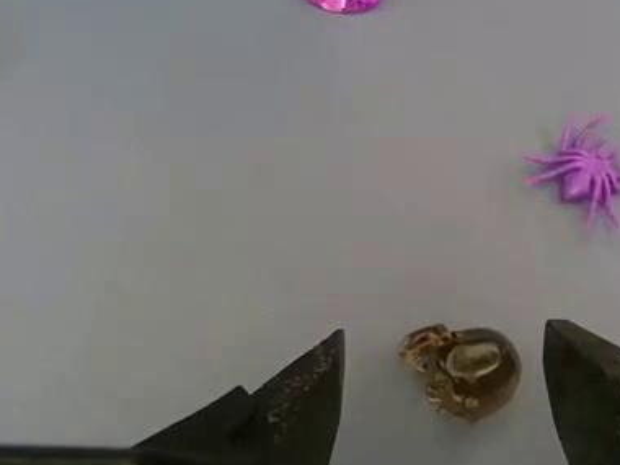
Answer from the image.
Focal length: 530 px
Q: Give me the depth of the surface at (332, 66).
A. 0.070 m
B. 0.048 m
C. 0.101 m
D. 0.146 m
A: D. 0.146 m
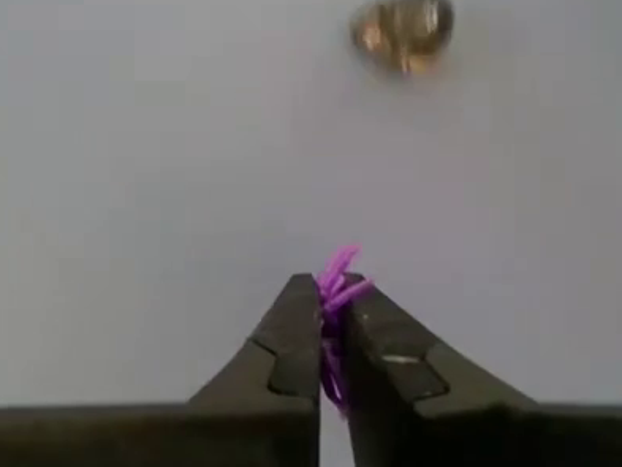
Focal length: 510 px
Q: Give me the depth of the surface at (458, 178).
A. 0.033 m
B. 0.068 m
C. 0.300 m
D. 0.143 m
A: D. 0.143 m
